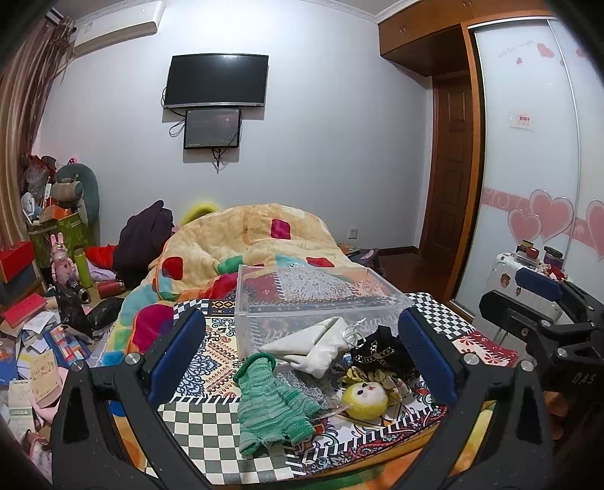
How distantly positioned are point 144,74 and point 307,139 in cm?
143.9

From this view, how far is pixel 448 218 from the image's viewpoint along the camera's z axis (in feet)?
6.322

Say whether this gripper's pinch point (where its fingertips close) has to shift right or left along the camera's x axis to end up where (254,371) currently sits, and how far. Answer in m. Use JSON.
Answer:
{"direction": "left", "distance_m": 0.050}

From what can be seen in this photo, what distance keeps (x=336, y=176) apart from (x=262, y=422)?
6.202ft

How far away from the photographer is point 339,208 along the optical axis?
1990 millimetres

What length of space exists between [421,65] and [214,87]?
1.951 m

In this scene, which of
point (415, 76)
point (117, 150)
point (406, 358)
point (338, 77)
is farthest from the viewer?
point (415, 76)

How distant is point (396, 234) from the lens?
2318 mm

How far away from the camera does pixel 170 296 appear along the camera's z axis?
61.5cm

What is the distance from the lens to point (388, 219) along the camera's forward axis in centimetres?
221.4

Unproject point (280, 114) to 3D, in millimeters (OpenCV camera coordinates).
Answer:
(-170, -973, 1556)

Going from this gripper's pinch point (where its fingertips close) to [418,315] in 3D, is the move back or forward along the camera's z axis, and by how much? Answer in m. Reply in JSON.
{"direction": "back", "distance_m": 0.037}

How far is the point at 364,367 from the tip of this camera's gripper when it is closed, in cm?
15.0

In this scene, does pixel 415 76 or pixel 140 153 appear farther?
pixel 415 76

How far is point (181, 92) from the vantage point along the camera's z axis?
1.199m

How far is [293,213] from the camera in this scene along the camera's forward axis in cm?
104.3

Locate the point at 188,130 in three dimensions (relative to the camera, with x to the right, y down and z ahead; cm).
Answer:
(-78.6, -77.2, 131.5)

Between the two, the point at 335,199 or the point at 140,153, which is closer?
the point at 140,153

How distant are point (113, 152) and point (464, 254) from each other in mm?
2521

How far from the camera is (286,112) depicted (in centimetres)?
156.3

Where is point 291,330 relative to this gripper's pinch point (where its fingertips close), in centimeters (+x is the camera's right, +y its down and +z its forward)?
(-1.4, 7.5, 14.6)

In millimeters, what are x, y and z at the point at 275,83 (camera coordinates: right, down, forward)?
(-206, -1211, 1454)

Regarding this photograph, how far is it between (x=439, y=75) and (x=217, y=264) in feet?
8.790

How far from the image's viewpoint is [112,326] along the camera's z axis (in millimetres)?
461

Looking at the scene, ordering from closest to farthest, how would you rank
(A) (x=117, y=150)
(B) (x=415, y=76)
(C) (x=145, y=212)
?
(C) (x=145, y=212)
(A) (x=117, y=150)
(B) (x=415, y=76)

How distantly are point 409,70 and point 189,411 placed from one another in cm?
280.5

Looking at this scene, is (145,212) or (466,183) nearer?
(145,212)
